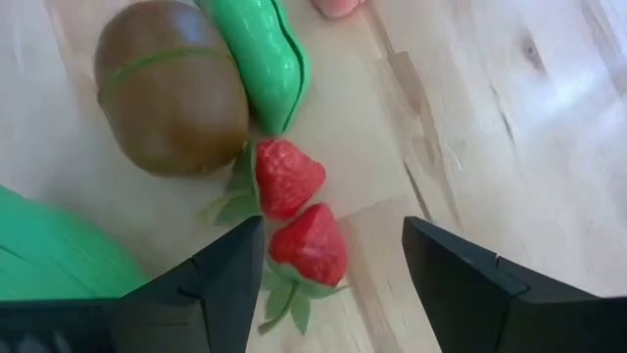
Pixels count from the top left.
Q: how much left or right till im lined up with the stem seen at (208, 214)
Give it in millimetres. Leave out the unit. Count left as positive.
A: 56
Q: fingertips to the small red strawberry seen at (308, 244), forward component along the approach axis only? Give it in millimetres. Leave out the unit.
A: 9
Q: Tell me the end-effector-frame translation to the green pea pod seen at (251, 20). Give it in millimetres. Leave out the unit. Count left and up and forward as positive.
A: [34, 69, 40]
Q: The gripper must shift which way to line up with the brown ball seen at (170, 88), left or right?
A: left
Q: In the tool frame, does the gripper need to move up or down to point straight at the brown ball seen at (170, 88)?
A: up
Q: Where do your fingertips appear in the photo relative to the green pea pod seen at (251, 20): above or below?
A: below
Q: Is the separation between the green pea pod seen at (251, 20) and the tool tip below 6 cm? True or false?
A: false
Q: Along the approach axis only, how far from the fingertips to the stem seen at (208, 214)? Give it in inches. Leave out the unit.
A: 1.1
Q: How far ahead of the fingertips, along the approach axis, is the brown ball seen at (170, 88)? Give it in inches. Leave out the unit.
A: 0.3
